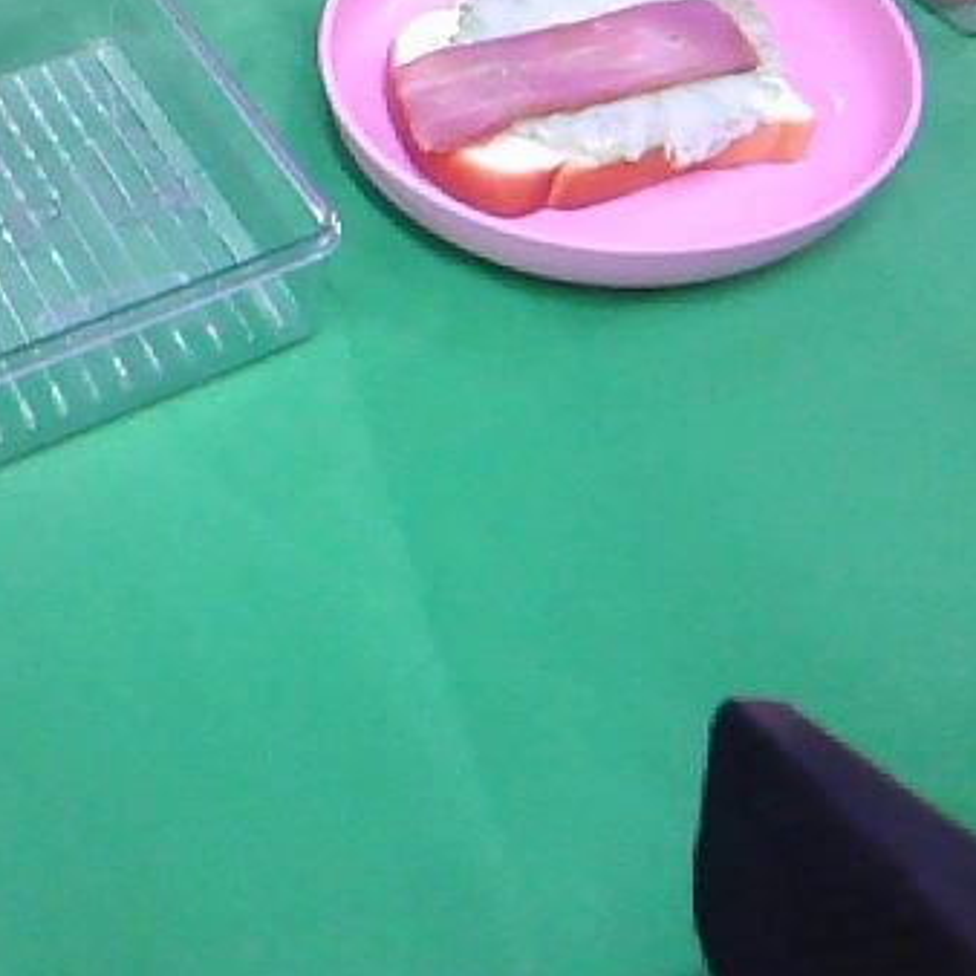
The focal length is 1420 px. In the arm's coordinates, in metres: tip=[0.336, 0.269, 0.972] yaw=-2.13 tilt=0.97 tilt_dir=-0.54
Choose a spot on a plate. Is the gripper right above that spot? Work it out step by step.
Plate: at (708, 223)
Spot straight below the gripper: below the picture
Offset right in the picture ~ 0.145 m
Offset up in the picture ~ 0.297 m
Picture right, in the arm's axes = (cos(yaw), sin(yaw)) = (cos(-2.13), sin(-2.13)) = (-0.531, -0.848)
Picture up, in the arm's axes = (-sin(yaw), cos(yaw)) = (0.848, -0.531)
Move = offset right * picture right + offset up * picture up = 0.145 * (-0.531, -0.848) + 0.297 * (0.848, -0.531) = (0.175, -0.281) m
Target = tip + move = (0.336, 0.269) + (0.175, -0.281) = (0.511, -0.012) m
Distance to move = sqrt(0.175**2 + (-0.281)**2) = 0.331 m
Lined up (within 0.02 m)? 0.331 >= 0.02, so no
